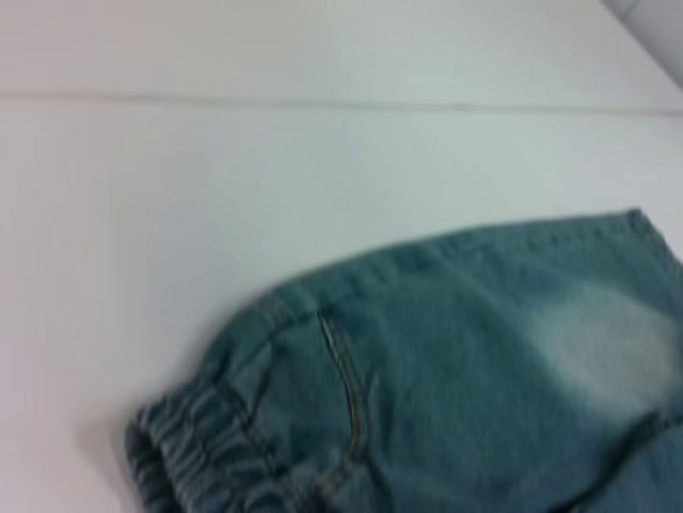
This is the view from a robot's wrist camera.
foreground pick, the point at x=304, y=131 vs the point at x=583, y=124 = The point at x=304, y=131
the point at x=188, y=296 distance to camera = 330 millimetres
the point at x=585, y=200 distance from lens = 582 millimetres
